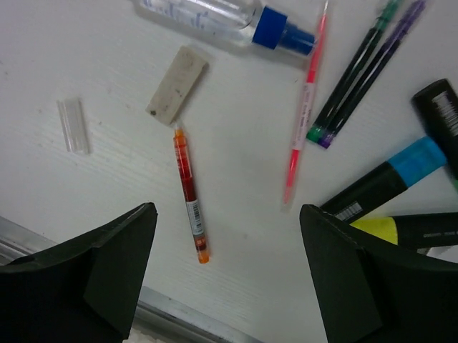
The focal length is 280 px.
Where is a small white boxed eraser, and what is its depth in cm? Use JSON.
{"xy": [184, 71], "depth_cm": 19.6}
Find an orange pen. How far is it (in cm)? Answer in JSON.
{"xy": [180, 142], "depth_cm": 21.6}
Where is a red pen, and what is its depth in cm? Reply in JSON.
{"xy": [305, 105], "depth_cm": 20.3}
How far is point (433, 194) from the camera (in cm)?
22.1
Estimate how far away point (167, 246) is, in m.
0.246
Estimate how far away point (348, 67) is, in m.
0.198
